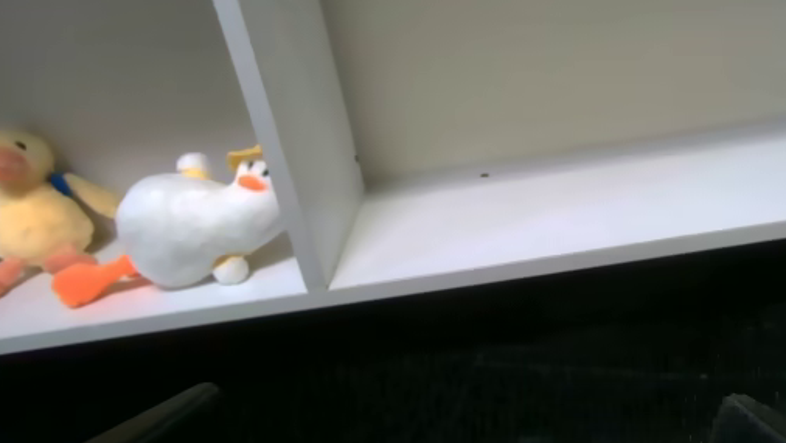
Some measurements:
When the yellow plush duck at <36, 223> is pulled away from the white plush duck at <191, 221>, which side of the yellow plush duck at <36, 223> goes first, right or left?

Left

If one person said the white plush duck at <191, 221> is left of the yellow plush duck at <36, 223> and another said the yellow plush duck at <36, 223> is left of the white plush duck at <191, 221>, which claim would be right, the second claim or the first claim?

The second claim

